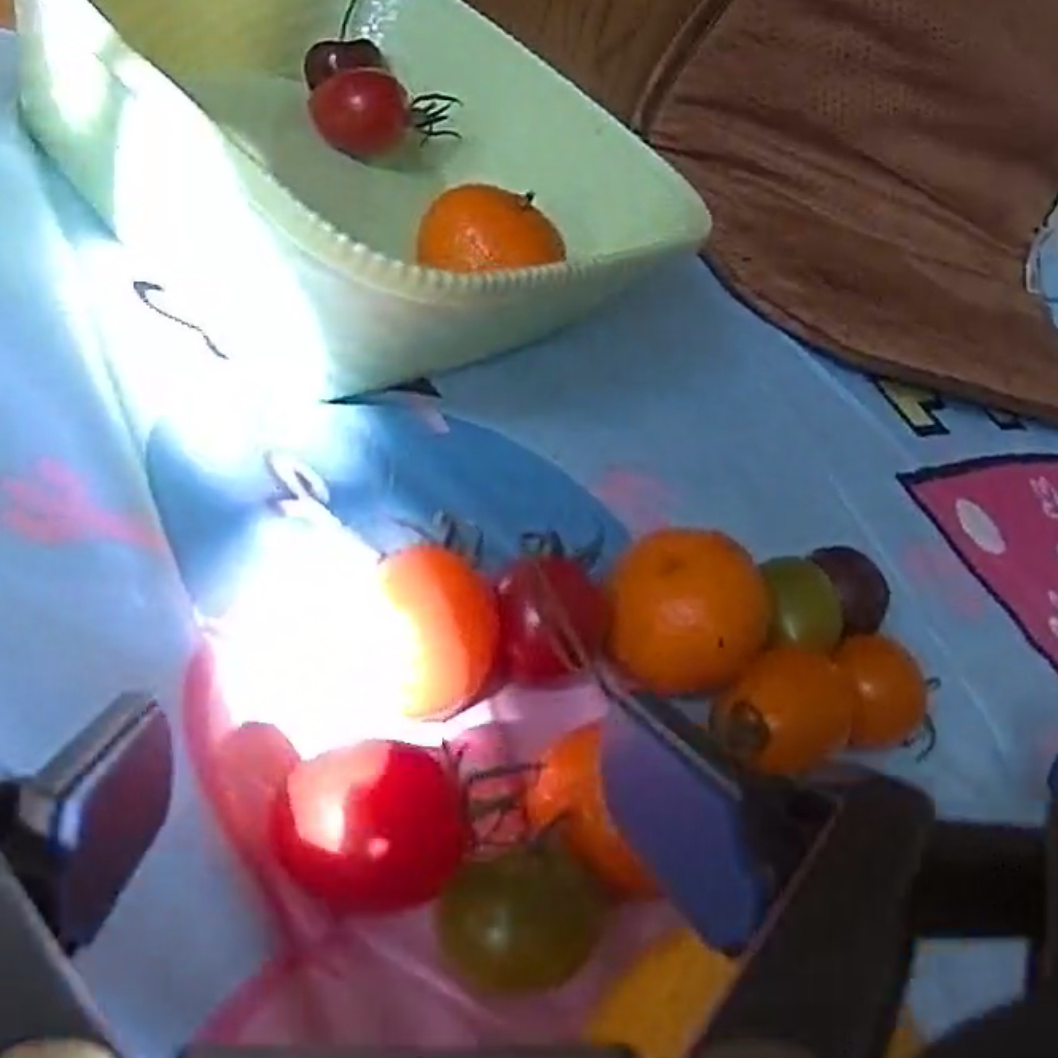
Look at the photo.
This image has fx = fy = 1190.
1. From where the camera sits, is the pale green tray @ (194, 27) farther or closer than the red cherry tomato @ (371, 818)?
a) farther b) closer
a) farther
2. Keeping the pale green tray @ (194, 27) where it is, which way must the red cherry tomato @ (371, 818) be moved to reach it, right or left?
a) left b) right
a) left
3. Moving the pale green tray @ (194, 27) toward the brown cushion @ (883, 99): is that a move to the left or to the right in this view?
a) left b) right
b) right
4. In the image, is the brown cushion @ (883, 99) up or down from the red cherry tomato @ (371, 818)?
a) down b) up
b) up
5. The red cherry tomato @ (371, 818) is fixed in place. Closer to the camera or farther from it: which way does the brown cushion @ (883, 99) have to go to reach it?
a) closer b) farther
a) closer
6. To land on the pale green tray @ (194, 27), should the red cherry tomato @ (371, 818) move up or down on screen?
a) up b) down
a) up
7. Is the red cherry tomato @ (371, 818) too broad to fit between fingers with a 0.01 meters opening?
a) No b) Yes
b) Yes
